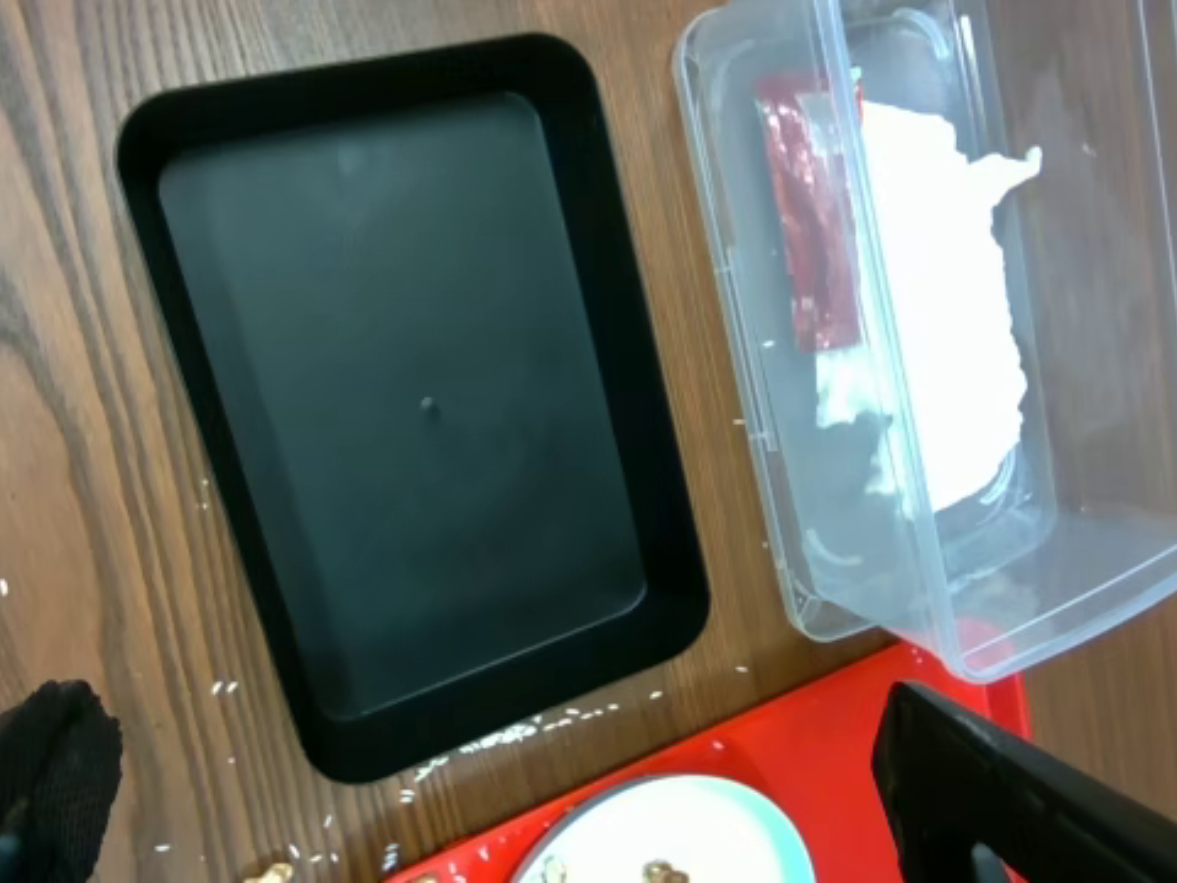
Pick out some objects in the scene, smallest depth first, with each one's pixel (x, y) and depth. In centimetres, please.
- black rectangular tray: [405, 317], 34.8 cm
- red plastic packet: [810, 182], 38.6 cm
- white tissue: [945, 263], 41.9 cm
- red tray: [807, 749], 43.2 cm

